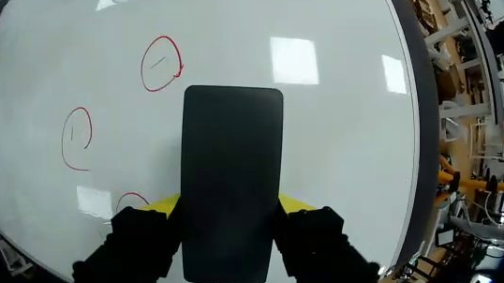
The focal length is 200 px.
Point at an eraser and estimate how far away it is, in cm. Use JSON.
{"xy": [230, 180], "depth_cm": 9.3}
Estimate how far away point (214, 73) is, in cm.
18.0
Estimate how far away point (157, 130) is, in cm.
17.6
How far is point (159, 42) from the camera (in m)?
0.18
